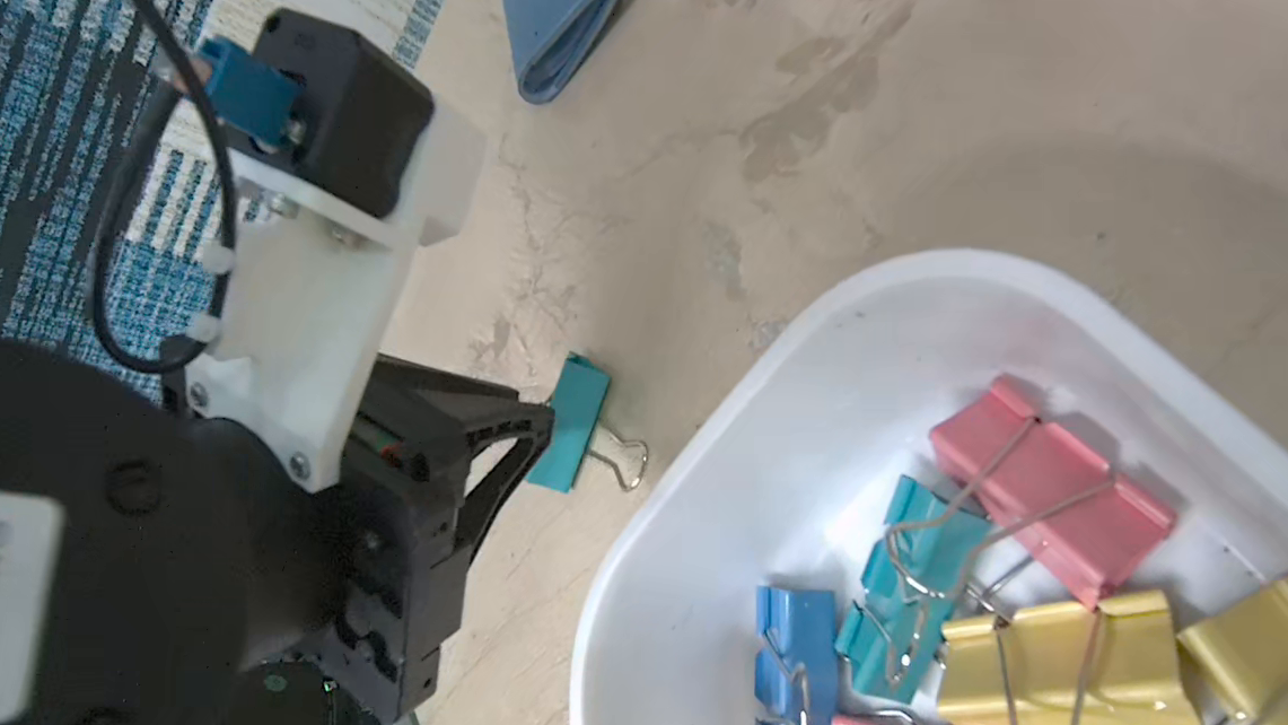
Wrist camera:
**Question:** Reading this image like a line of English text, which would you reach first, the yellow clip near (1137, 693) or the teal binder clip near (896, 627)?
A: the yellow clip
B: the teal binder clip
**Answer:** B

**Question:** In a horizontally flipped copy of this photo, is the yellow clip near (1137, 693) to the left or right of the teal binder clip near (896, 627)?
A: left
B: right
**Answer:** A

